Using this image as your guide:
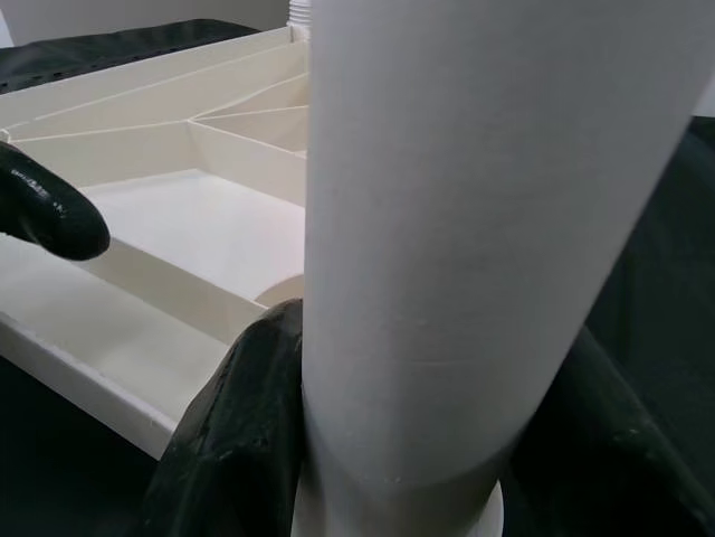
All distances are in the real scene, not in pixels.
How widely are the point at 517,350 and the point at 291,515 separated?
3.8 centimetres

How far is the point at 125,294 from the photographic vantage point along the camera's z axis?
21.8 centimetres

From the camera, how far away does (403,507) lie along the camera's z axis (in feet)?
0.205

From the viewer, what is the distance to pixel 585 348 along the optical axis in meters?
0.063

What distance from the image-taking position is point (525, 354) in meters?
0.053

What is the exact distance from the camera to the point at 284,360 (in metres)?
0.066

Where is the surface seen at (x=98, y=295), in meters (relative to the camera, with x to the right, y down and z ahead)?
(-0.126, 0.016, 0.217)

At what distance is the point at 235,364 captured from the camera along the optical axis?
0.066 meters

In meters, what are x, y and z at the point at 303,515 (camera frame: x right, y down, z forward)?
(-0.009, 0.041, 0.073)

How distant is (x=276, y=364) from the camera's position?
0.065 metres

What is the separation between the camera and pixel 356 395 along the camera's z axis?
5.5cm

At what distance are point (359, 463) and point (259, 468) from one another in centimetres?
1.3

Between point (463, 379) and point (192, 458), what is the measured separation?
3.5 centimetres

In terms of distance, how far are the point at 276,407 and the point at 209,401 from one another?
0.010 m

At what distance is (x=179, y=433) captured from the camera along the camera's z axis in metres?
0.060

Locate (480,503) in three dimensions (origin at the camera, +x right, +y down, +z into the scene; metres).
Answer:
(0.019, 0.037, 0.069)
